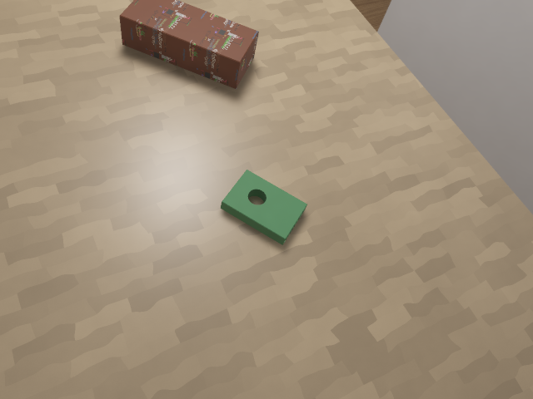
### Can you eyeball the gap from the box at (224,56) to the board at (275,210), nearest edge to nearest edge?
116 millimetres.

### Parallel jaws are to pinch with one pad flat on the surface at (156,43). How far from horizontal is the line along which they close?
0°.

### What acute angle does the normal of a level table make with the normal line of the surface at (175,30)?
0°.

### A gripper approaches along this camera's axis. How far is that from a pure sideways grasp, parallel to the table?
57°.

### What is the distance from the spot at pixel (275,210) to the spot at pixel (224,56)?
177 millimetres.

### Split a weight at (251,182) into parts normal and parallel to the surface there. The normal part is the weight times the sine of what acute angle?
90°.

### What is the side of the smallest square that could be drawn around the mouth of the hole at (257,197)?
17 millimetres.

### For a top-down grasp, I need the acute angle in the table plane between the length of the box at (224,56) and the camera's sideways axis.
20°.

